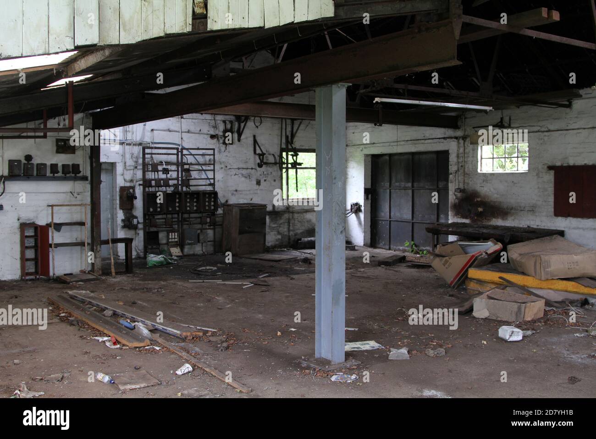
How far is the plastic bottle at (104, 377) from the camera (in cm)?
501.2
